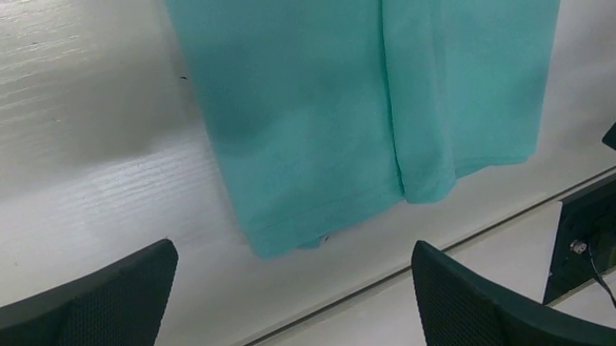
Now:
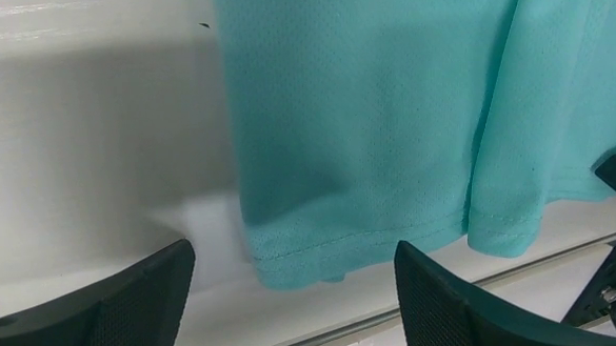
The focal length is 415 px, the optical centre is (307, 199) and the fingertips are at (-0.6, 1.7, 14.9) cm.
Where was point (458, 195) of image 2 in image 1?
[388, 165]
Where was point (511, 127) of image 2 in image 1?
[405, 107]
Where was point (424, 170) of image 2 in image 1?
[355, 150]
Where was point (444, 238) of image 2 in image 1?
[387, 200]
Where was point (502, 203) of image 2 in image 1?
[418, 163]
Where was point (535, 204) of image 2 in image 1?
[440, 157]
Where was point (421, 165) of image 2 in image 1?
[352, 146]
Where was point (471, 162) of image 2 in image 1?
[391, 140]
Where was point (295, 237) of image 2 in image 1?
[272, 213]
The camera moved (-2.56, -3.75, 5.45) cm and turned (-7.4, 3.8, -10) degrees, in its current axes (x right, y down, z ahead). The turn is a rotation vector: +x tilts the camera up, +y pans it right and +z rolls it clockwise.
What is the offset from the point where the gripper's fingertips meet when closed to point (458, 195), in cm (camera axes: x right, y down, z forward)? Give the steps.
Same point in image 1: (388, 165)
Lens distortion: small
Corrected for the turn = (388, 165) rotated by (7.4, -3.8, 10) degrees = (370, 124)
Shift in x = 370 - 458 = -88 px
Pixels from centre = 370 - 307 = 63 px
Depth = (focal length * move right - pixels from centre * move ahead) / shift = (415 * (-2.56) - 63 * 5.45) / (-88) = (-1062.4 - 343.35) / (-88) = -1405.75 / (-88) = 16.0 cm
Right of the camera = (x - centre x) * depth / focal length = (458 - 307) * 16.0 / 415 = 5.8 cm
Down from the camera = (y - centre y) * depth / focal length = (195 - 199) * 16.0 / 415 = -0.2 cm
Offset = (right, down, depth) - fingertips = (5.8, -0.2, 16.0) - (-0.6, 1.7, 14.9) = (6.4, -1.9, 1.1) cm
Between the fingers? no
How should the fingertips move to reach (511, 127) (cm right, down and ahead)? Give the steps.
Same point in image 1: (405, 107)
Lens distortion: small
Corrected for the turn = (405, 107) rotated by (7.4, -3.8, 10) degrees = (399, 68)
Shift in x = 399 - 511 = -112 px
Pixels from centre = 399 - 307 = 92 px
Depth = (focal length * move right - pixels from centre * move ahead) / shift = (415 * (-2.56) - 92 * 5.45) / (-112) = (-1062.4 - 501.4) / (-112) = -1563.8 / (-112) = 14.0 cm
Right of the camera = (x - centre x) * depth / focal length = (511 - 307) * 14.0 / 415 = 6.9 cm
Down from the camera = (y - centre y) * depth / focal length = (127 - 199) * 14.0 / 415 = -2.4 cm
Offset = (right, down, depth) - fingertips = (6.9, -2.4, 14.0) - (-0.6, 1.7, 14.9) = (7.5, -4.1, -0.9) cm
Between the fingers? no
